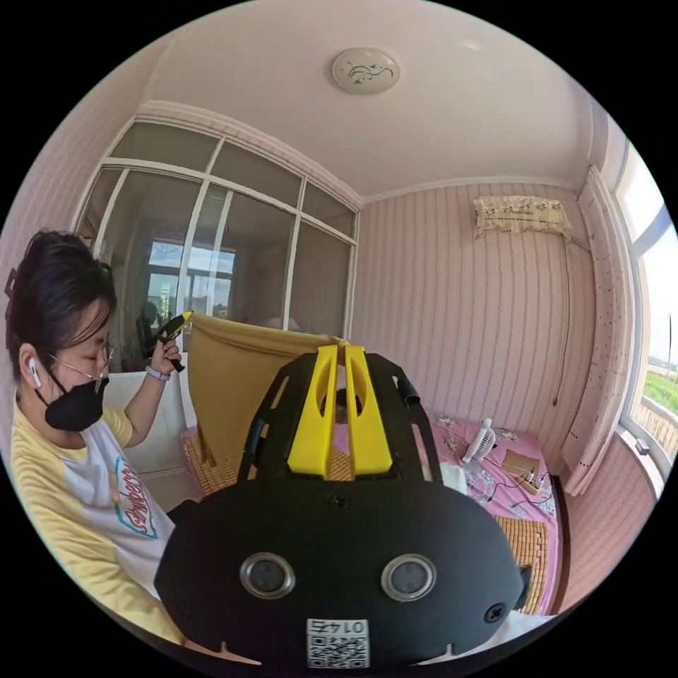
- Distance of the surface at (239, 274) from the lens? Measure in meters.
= 1.37
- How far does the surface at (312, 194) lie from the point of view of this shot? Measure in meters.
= 1.59
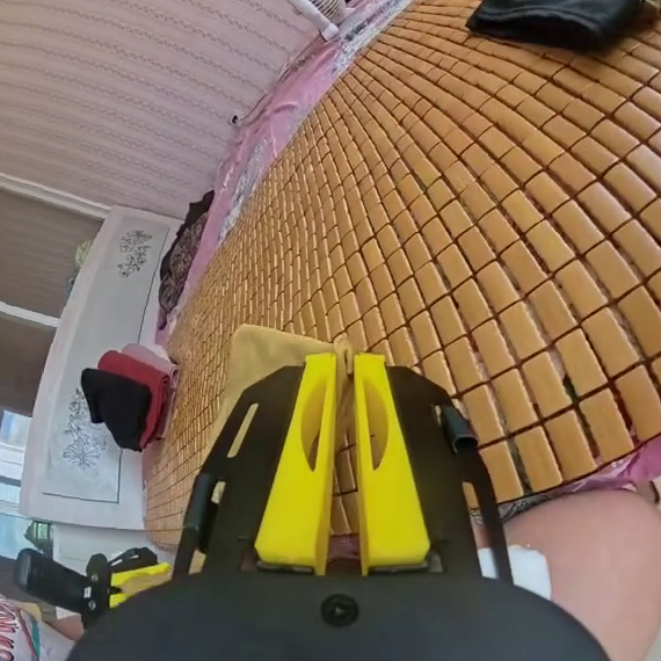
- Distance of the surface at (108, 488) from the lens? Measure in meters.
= 0.96
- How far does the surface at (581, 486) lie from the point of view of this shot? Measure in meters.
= 0.13
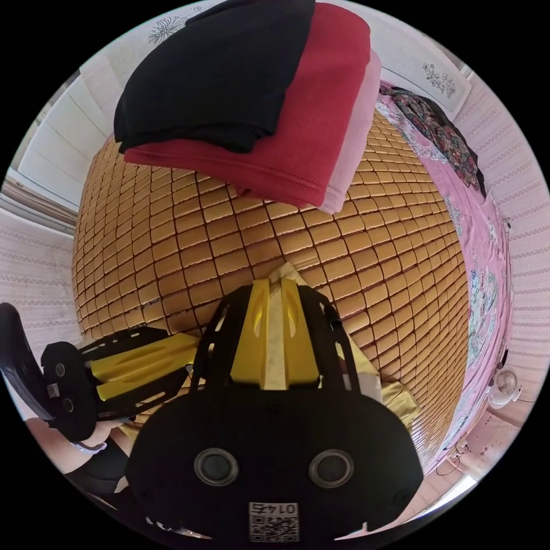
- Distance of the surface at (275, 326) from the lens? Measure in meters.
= 0.18
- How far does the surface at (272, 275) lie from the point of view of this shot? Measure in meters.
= 0.18
